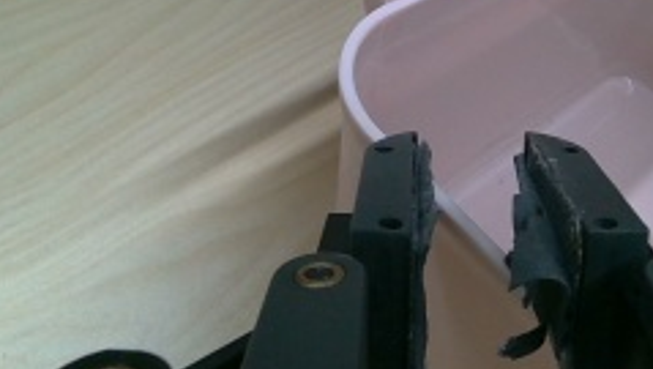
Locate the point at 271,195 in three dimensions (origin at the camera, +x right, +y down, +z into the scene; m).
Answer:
(-0.021, 0.004, 0.252)

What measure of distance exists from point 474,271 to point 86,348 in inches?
6.59

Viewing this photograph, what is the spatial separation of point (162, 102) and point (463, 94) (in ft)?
0.469

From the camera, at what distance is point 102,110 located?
0.270 metres

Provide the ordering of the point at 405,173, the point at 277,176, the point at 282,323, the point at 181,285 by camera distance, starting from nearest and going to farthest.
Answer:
1. the point at 282,323
2. the point at 405,173
3. the point at 181,285
4. the point at 277,176

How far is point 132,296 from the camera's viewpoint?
0.747 ft

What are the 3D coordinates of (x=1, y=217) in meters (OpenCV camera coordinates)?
(-0.119, 0.012, 0.242)

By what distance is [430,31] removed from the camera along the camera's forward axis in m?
0.142

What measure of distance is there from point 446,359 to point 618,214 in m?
0.075

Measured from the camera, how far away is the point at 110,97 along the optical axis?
0.274 metres

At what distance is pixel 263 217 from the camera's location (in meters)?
0.246

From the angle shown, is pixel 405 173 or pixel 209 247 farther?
pixel 209 247

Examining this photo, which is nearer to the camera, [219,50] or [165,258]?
[165,258]

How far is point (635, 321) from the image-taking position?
69mm

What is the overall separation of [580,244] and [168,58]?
24.8 centimetres

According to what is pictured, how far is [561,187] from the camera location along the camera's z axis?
3.24 inches

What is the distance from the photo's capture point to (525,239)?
0.084 m

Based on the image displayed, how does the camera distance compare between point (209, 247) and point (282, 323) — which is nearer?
point (282, 323)

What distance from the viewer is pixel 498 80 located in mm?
201

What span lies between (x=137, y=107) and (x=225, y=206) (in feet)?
0.209

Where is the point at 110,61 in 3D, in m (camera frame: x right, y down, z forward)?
(-0.096, -0.056, 0.285)

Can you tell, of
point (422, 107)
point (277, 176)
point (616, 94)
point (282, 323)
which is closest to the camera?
point (282, 323)

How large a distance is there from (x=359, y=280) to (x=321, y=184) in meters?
0.186
